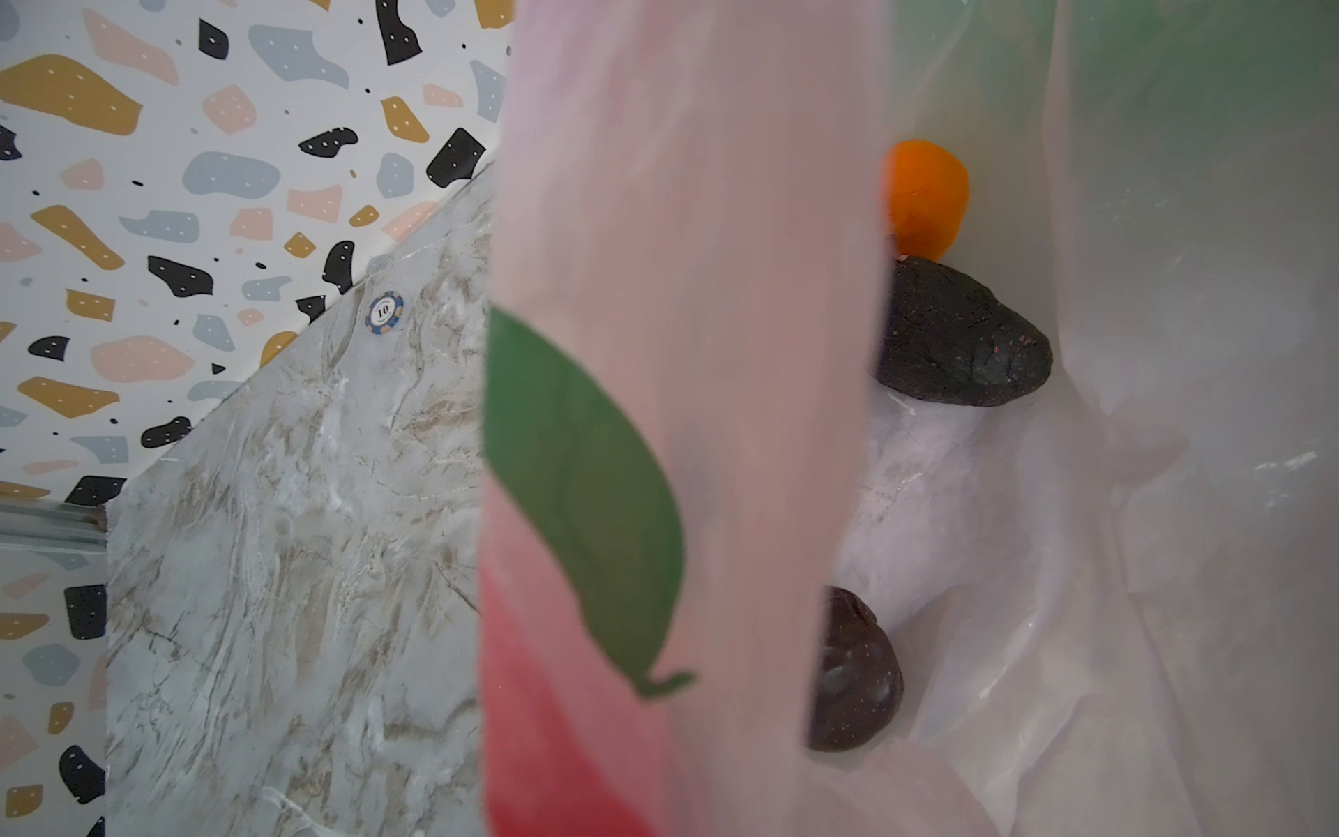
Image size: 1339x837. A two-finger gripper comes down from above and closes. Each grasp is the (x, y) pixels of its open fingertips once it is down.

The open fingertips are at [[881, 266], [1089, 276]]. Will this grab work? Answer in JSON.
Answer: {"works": false, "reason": "slips"}

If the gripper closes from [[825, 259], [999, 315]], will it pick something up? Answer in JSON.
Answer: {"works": false, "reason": "slips"}

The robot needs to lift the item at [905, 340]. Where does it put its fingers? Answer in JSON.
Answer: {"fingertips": [[893, 430], [999, 280]]}

